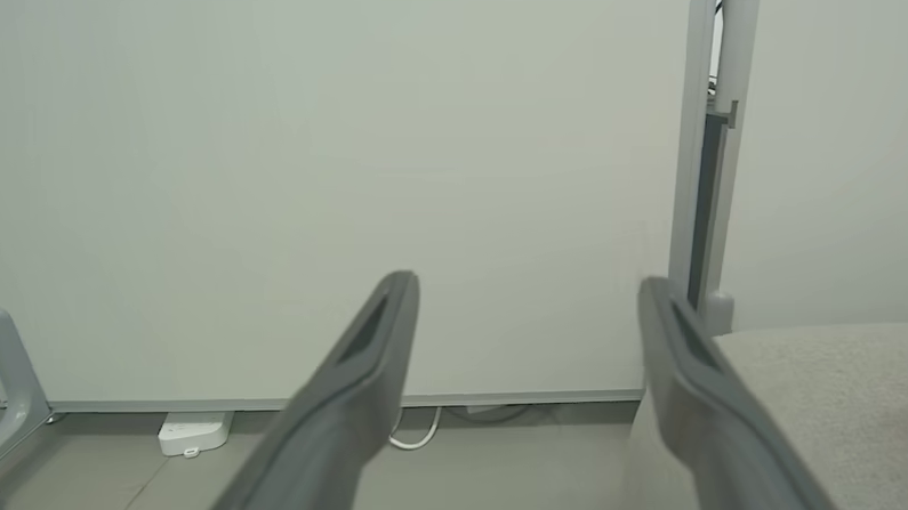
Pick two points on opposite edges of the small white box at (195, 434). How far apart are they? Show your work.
Real size ~ 10.0 cm
Opposite edges: (159, 435), (227, 434)
Size in pixels = sqrt((227 - 159)**2 + (435 - 434)**2) = 68 px
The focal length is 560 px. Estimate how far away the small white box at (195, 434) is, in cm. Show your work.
Distance from the camera = focal length * real size / size in pixels = 560 * 10.0 / 68 = 82.4 cm
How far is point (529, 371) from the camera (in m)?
0.823
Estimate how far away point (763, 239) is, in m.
0.747
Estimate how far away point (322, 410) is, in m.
0.075
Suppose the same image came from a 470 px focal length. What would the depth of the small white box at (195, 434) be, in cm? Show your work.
Distance from the camera = focal length * real size / size in pixels = 470 * 10.0 / 68 = 69.1 cm
